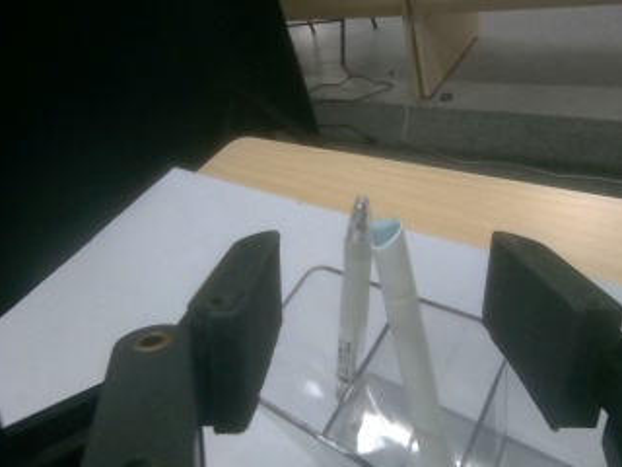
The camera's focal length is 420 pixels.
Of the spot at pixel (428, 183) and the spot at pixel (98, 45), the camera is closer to the spot at pixel (428, 183).
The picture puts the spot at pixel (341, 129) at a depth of 1775 mm.
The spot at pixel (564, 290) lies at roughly 70 mm from the camera.
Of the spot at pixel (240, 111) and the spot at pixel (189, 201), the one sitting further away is the spot at pixel (240, 111).
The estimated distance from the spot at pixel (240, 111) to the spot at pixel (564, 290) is 1485 mm.
